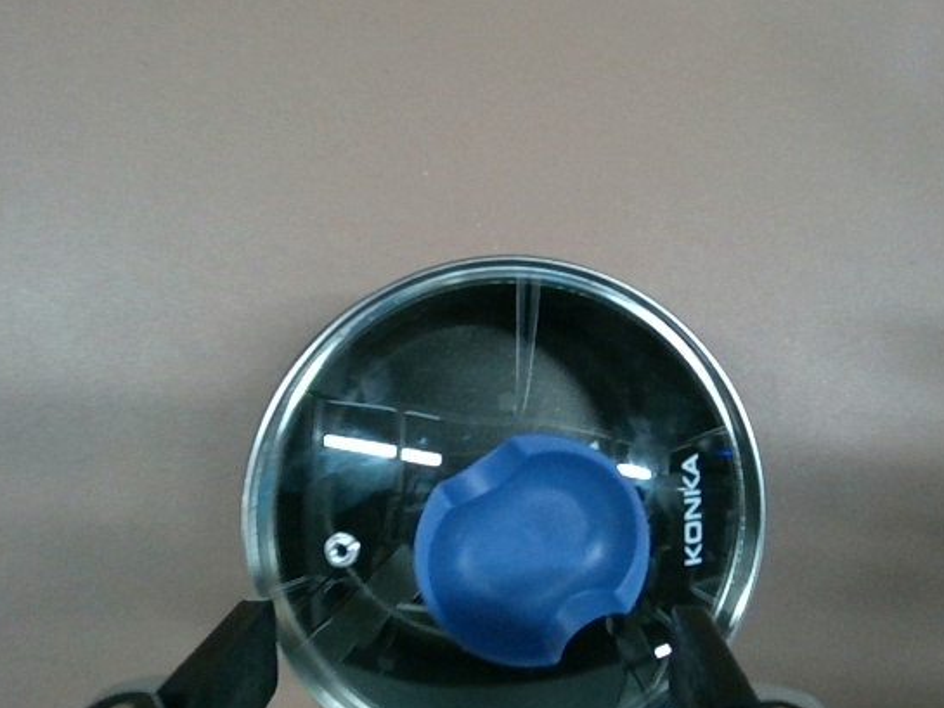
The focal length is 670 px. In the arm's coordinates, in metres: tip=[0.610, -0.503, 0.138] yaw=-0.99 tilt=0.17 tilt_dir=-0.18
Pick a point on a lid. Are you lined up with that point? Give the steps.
Lid: at (478, 357)
Where the gripper would land: (473, 640)
Error right in the picture ≈ 0.009 m
Error up in the picture ≈ 0.079 m
Picture right, in the arm's axes = (cos(yaw), sin(yaw)) = (cos(-0.99), sin(-0.99)) = (0.549, -0.836)
Picture up, in the arm's axes = (-sin(yaw), cos(yaw)) = (0.836, 0.549)
Move = error right * picture right + error up * picture up = 0.009 * (0.549, -0.836) + 0.079 * (0.836, 0.549) = (0.071, 0.036) m
Goal = tip + move = (0.610, -0.503) + (0.071, 0.036) = (0.681, -0.467) m
Length of the move = sqrt(0.071^2 + 0.036^2) = 0.080 m
Lined up (within 0.02 m)? 0.080 >= 0.02, so no
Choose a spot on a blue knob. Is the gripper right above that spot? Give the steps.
Blue knob: at (532, 539)
Where the gripper would land: (473, 640)
Error right in the picture ≈ 0.017 m
Error up in the picture ≈ 0.024 m
Picture right, in the arm's axes = (cos(yaw), sin(yaw)) = (cos(-0.99), sin(-0.99)) = (0.549, -0.836)
Picture up, in the arm's axes = (-sin(yaw), cos(yaw)) = (0.836, 0.549)
Move = error right * picture right + error up * picture up = 0.017 * (0.549, -0.836) + 0.024 * (0.836, 0.549) = (0.029, -0.001) m
Goal = tip + move = (0.610, -0.503) + (0.029, -0.001) = (0.639, -0.504) m
Length of the move = sqrt(0.029^2 + (-0.001)^2) = 0.029 m
Lined up (within 0.02 m)? 0.029 >= 0.02, so no
